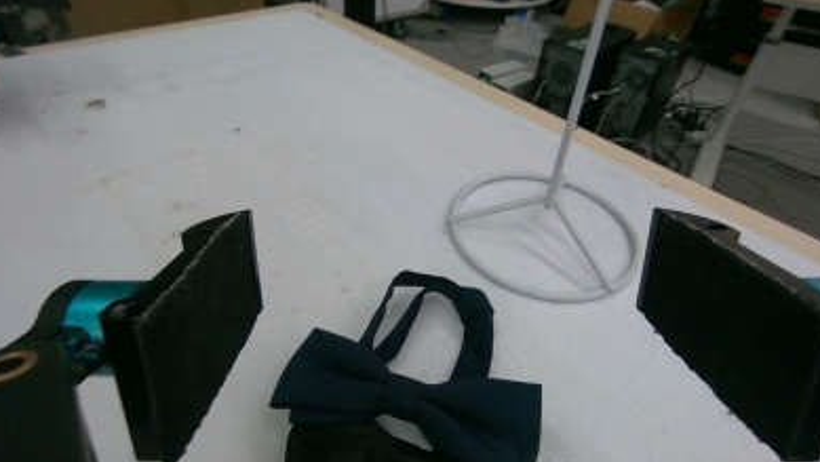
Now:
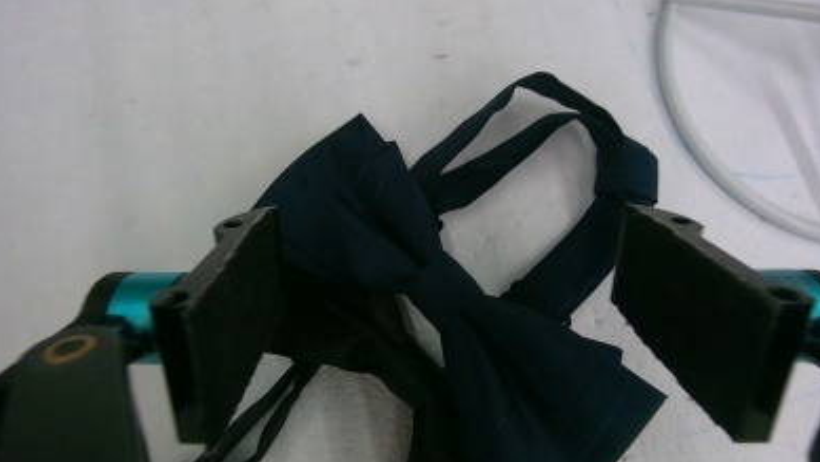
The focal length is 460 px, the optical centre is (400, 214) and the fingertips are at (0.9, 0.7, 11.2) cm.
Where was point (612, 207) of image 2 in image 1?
[474, 325]
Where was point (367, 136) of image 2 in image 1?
[324, 336]
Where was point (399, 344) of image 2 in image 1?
[393, 444]
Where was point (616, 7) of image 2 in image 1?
[426, 234]
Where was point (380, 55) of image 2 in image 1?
[309, 302]
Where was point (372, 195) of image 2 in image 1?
[341, 360]
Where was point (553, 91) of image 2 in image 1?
[413, 280]
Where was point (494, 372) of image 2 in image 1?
[456, 420]
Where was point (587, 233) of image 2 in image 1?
[469, 345]
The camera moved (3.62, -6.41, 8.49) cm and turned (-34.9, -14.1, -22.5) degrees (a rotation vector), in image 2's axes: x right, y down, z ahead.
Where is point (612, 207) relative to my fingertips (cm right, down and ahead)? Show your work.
Same point in image 1: (474, 325)
Lens distortion: small
Without the rotation = (474, 325) rotated by (34.9, 14.1, 22.5) degrees = (606, 86)
Shift in y = 86 − 207 = -121 px
Pixels from centre = 86 − 214 = -128 px
Depth = (focal length × move down − pixels from centre × move ahead) / shift = (460 × (-6.41) − (-128) × 8.49) / (-121) = (-2948.6 − (-1086.72)) / (-121) = -1861.88 / (-121) = 15.4 cm
Right of the camera = (x − centre x) × depth / focal length = (612 − 400) × 15.4 / 460 = 7.1 cm
Down from the camera = (y − centre y) × depth / focal length = (207 − 214) × 15.4 / 460 = -0.2 cm
Offset = (right, down, depth) − fingertips = (7.1, -0.2, 15.4) − (0.9, 0.7, 11.2) = (6.2, -0.9, 4.2) cm
Is that point where the fingertips would close? no
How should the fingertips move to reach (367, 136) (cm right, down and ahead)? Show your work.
Same point in image 1: (324, 336)
Lens distortion: small
Without the rotation = (324, 336) rotated by (34.9, 14.1, 22.5) degrees = (454, 35)
Shift in y = 35 − 136 = -101 px
Pixels from centre = 35 − 214 = -179 px
Depth = (focal length × move down − pixels from centre × move ahead) / shift = (460 × (-6.41) − (-179) × 8.49) / (-101) = (-2948.6 − (-1519.71)) / (-101) = -1428.89 / (-101) = 14.1 cm
Right of the camera = (x − centre x) × depth / focal length = (367 − 400) × 14.1 / 460 = -1.0 cm
Down from the camera = (y − centre y) × depth / focal length = (136 − 214) × 14.1 / 460 = -2.4 cm
Offset = (right, down, depth) − fingertips = (-1.0, -2.4, 14.1) − (0.9, 0.7, 11.2) = (-1.9, -3.1, 2.9) cm
Is that point where the fingertips would close? no
